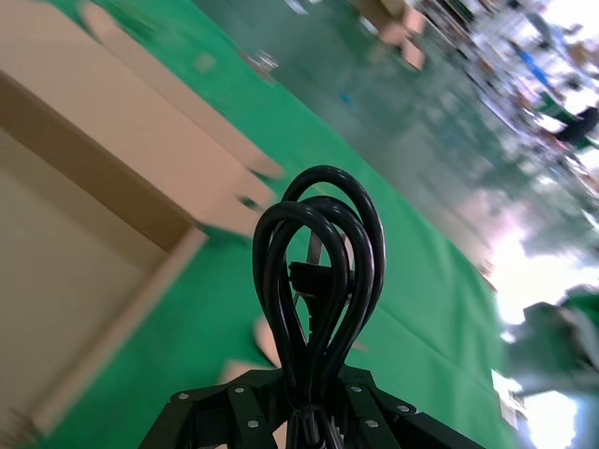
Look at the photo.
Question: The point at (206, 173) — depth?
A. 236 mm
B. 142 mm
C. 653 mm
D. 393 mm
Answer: D.

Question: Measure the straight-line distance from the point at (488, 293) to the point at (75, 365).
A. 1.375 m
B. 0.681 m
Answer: B.

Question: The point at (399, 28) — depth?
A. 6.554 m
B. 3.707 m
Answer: B.

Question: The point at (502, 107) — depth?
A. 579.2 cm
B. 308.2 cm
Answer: A.

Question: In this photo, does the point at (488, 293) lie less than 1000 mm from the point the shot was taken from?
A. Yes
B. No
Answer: A.

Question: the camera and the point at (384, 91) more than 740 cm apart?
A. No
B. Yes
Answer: A.

